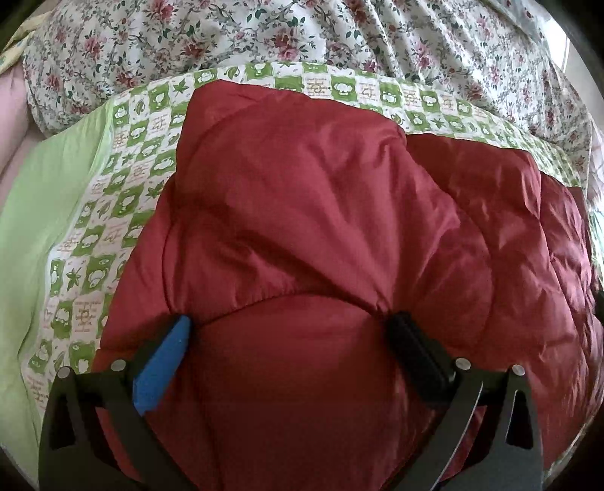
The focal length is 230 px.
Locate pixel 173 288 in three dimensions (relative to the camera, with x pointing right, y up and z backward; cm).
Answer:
(-5.7, -2.0, -10.3)

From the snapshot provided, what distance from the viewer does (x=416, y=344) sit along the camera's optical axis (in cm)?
7.7

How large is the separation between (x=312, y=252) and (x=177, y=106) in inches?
13.28

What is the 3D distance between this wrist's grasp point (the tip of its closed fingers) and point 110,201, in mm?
269

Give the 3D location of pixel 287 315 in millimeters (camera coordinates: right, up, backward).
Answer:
(-2, -28, -94)

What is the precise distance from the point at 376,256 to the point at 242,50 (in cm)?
35.5

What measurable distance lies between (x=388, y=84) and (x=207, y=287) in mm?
388

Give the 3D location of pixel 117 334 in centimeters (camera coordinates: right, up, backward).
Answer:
(-8.6, -4.4, -8.6)

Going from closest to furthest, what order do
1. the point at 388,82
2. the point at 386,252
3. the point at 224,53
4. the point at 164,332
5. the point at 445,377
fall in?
the point at 445,377
the point at 164,332
the point at 386,252
the point at 224,53
the point at 388,82

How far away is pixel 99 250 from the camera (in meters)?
0.191

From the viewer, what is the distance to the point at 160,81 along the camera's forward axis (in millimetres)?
262

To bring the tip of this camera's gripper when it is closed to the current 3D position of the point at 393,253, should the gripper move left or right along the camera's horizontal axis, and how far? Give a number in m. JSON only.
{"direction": "right", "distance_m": 0.049}

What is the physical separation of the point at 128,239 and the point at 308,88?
1.011 feet

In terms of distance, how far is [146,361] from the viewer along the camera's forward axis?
0.064 meters

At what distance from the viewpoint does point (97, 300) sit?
161mm

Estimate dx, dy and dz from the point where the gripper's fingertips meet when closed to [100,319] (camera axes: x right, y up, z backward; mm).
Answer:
(-174, -31, -22)

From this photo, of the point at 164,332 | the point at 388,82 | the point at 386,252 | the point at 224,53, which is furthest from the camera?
the point at 388,82

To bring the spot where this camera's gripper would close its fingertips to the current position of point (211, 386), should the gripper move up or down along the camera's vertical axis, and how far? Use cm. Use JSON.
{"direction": "down", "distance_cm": 2.7}

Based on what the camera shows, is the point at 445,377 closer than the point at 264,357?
Yes

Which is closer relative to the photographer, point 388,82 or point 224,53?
point 224,53

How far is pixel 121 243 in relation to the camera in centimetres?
19.6

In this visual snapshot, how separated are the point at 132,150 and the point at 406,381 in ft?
1.332

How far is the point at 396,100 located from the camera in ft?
0.961

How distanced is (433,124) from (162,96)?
1.430 feet

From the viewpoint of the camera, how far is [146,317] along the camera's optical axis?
94 mm

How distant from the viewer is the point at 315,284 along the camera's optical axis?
0.098 meters

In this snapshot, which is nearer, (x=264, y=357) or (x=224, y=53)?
(x=264, y=357)
